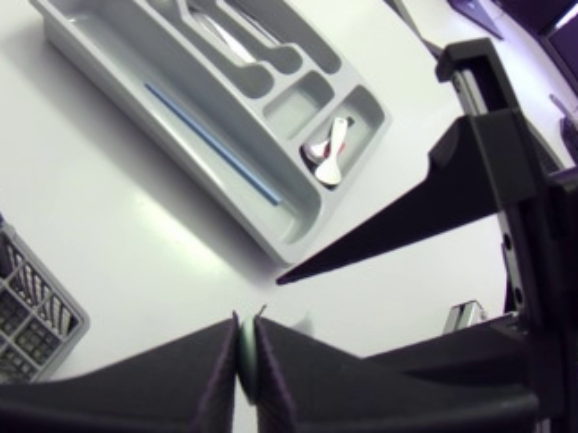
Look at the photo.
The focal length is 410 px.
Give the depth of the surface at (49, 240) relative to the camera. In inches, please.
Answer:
10.6 in.
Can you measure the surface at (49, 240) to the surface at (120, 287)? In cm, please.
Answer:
6.7 cm.
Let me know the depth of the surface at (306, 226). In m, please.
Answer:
0.375 m.
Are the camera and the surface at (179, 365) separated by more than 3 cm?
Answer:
Yes.
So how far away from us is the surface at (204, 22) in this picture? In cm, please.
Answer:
44.5 cm.
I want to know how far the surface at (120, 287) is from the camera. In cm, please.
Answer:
28.8 cm.
